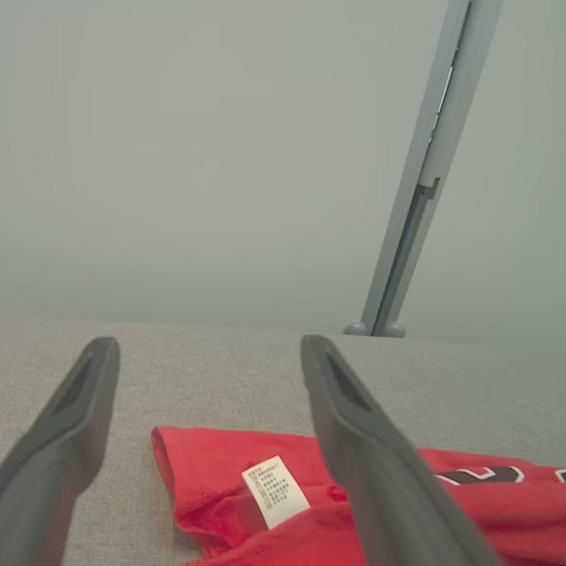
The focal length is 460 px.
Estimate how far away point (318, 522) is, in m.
0.242
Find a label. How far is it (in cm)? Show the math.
Location: (269, 481)
Edge pixels: (262, 463), (289, 518)
Apparent size = sqrt((289 - 262)^2 + (518 - 463)^2) = 61 px
Physical size ≈ 3.1 cm
Distance from the camera = focal length * physical size / apparent size = 460 * 3.1 / 61 = 23.4 cm
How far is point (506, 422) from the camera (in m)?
0.382
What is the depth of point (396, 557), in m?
0.061
